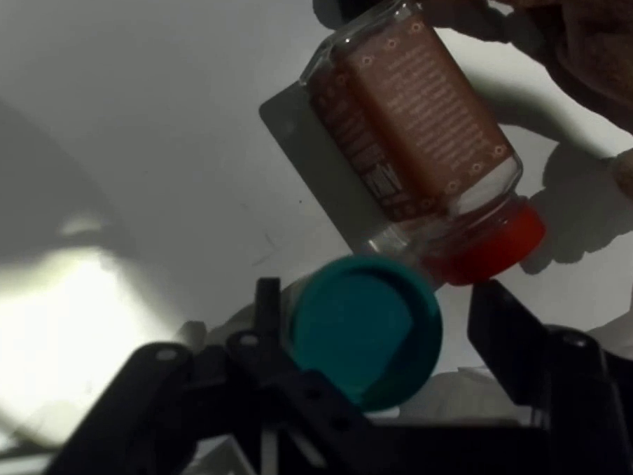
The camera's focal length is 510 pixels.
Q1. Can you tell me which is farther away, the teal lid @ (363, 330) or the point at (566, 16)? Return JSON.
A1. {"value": "point at (566, 16)"}

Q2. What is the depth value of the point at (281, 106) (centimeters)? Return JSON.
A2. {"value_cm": 22}

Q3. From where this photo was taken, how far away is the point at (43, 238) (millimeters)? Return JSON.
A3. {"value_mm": 193}

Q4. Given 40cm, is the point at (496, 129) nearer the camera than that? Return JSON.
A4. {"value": true}

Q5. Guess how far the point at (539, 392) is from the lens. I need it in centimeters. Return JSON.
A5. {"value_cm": 11}

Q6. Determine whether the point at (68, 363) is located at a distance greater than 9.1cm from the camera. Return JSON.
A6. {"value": true}

